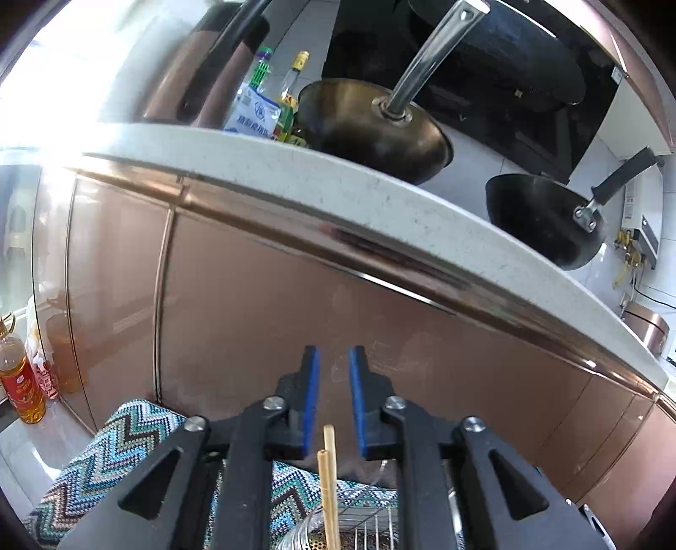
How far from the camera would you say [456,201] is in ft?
2.329

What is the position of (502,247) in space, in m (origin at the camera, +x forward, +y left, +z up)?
(0.184, -0.142, 0.031)

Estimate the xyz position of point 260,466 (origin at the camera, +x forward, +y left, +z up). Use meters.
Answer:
(0.050, 0.018, -0.044)

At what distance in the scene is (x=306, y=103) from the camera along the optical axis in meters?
0.372

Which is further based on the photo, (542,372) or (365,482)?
(365,482)

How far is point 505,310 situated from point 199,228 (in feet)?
0.971

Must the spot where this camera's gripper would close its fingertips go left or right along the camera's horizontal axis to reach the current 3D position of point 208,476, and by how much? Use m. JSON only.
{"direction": "left", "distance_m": 0.035}

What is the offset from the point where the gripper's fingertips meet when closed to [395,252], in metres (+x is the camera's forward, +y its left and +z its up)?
(0.072, -0.049, 0.061)

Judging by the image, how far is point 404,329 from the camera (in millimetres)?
217

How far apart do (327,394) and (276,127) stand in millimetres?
514

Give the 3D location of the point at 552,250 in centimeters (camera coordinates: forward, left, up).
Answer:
(37.4, -43.0, 6.7)

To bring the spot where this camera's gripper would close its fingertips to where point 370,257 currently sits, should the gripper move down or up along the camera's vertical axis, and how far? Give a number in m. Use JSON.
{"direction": "up", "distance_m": 0.057}

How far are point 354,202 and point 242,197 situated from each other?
0.316ft

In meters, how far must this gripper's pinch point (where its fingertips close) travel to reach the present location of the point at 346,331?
0.093

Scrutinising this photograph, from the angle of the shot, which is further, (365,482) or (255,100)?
(255,100)

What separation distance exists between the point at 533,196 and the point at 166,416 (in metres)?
0.674

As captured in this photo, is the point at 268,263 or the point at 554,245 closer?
the point at 268,263

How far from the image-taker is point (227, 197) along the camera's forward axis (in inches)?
8.14

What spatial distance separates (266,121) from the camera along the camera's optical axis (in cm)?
43.7

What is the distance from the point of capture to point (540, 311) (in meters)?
0.194

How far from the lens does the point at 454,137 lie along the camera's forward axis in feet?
2.170

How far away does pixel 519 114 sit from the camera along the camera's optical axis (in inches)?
19.68

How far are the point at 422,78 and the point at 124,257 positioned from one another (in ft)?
1.379

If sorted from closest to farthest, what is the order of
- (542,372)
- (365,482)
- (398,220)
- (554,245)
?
(398,220)
(542,372)
(365,482)
(554,245)

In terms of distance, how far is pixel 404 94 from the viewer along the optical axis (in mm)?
264

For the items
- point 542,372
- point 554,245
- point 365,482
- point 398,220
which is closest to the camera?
point 398,220

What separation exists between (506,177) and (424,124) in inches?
8.24
